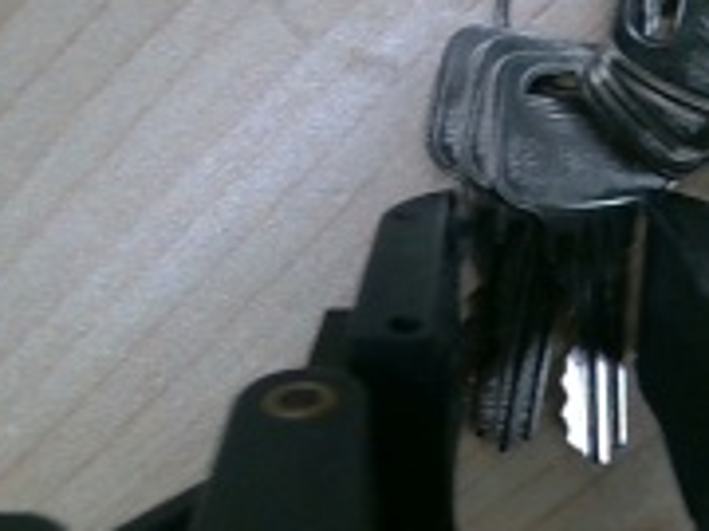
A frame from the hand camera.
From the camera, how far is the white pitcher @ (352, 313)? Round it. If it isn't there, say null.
null

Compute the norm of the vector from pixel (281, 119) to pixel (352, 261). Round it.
2 cm

